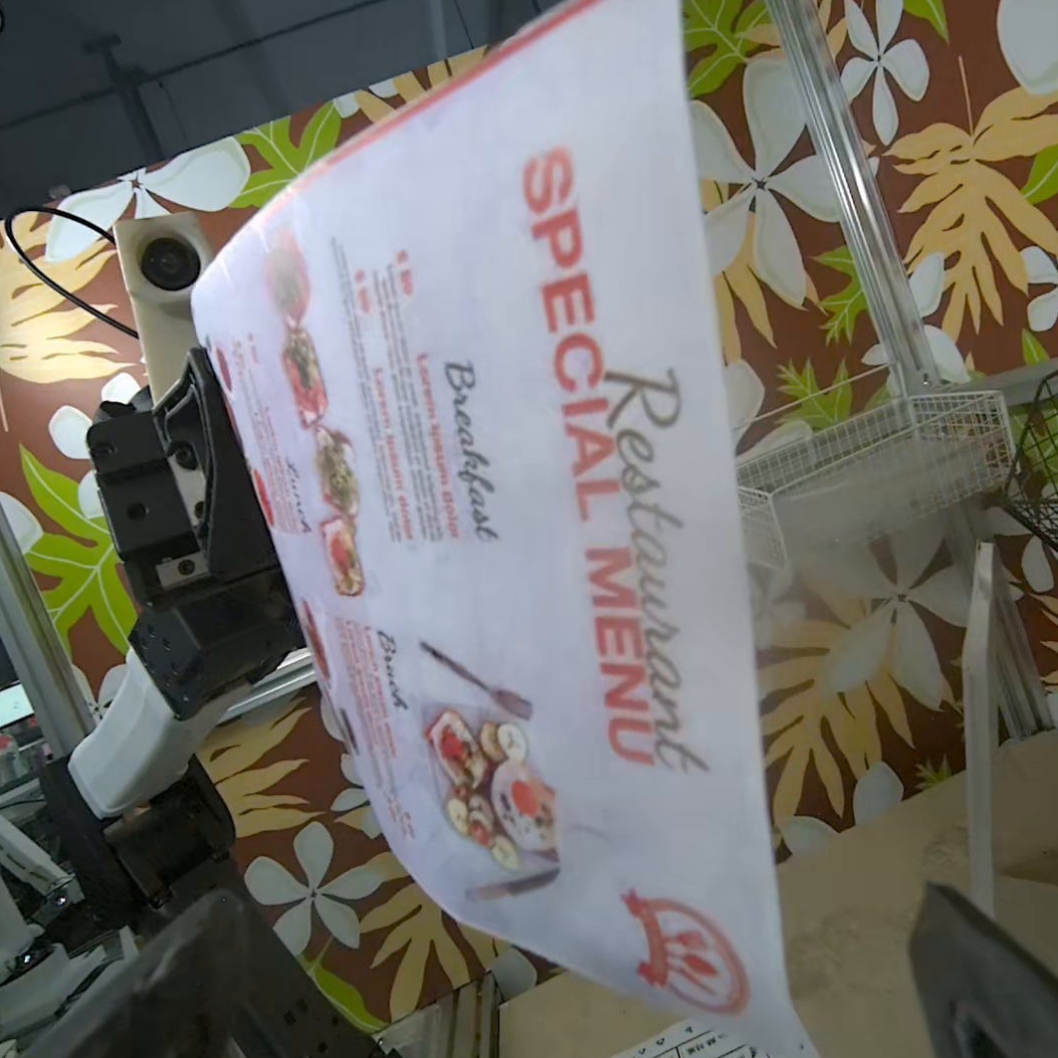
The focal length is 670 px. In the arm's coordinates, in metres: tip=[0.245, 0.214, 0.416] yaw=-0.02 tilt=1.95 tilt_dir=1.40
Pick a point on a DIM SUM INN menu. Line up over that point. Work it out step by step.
DIM SUM INN menu: pixel (455, 323)
Spot straight below the gripper: below the image
Offset right in the image ≈ 0.011 m
Offset up in the image ≈ 0.008 m
Image right, in the arm's axes = (cos(yaw), sin(yaw)) = (cos(-0.02), sin(-0.02)) = (1.000, -0.020)
Image up, in the arm's axes = (-sin(yaw), cos(yaw)) = (0.020, 1.000)
Move = offset right × image right + offset up × image up = 0.011 × (1.000, -0.020) + 0.008 × (0.020, 1.000) = (0.011, 0.008) m
Target = tip + move = (0.245, 0.214) + (0.011, 0.008) = (0.256, 0.222) m
Length of the move = √(0.011² + 0.008²) = 0.014 m
Lined up before the move (within 0.02 m)? 0.014 < 0.02, so yes
